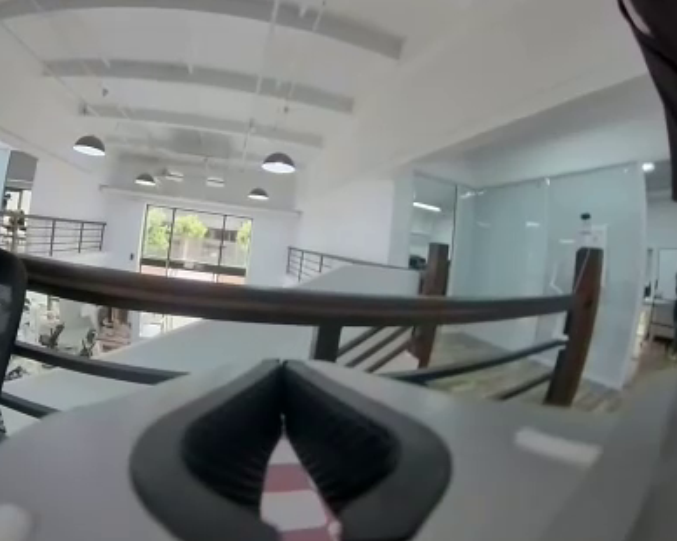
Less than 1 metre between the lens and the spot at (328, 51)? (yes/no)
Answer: No
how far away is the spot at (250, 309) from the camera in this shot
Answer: Approx. 0.52 metres
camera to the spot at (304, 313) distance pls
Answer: Approx. 0.57 metres
